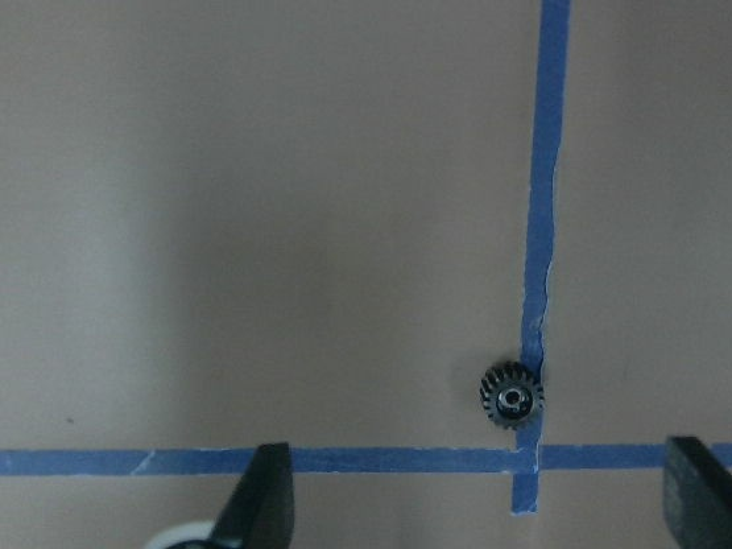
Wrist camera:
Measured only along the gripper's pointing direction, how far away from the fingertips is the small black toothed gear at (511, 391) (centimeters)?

5.1 centimeters.

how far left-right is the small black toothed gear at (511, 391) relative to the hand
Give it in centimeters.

Right: 1.7 centimeters.

